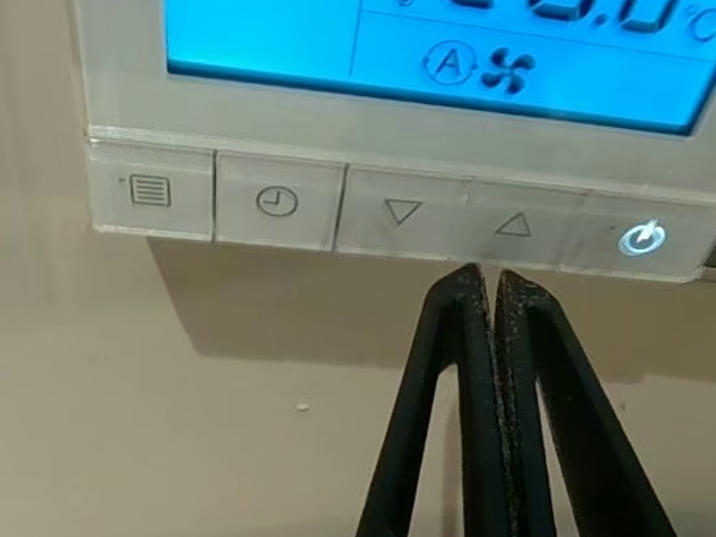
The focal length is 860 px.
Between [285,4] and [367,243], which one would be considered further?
[367,243]

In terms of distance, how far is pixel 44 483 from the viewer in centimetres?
18.8

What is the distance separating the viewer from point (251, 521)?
20.1cm

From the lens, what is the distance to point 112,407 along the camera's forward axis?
0.170m

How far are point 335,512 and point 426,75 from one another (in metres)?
0.127

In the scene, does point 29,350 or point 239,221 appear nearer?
point 239,221

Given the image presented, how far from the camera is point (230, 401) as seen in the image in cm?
16.9

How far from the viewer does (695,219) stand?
11.4cm

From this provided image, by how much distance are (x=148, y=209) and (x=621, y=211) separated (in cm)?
6.2

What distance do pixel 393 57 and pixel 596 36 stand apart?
0.023 m

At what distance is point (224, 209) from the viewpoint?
11.3 centimetres

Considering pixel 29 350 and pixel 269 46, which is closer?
pixel 269 46

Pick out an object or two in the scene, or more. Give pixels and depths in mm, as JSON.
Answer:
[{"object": "buttons", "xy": [448, 218], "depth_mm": 114}]

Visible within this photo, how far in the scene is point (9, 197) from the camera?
134 millimetres

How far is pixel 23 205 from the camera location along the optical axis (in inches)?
5.32

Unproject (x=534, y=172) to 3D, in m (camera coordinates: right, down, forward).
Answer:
(0.023, -0.012, 0.109)

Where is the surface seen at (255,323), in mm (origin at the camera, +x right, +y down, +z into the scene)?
(-18, 10, 154)

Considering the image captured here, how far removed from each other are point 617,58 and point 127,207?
0.063 metres
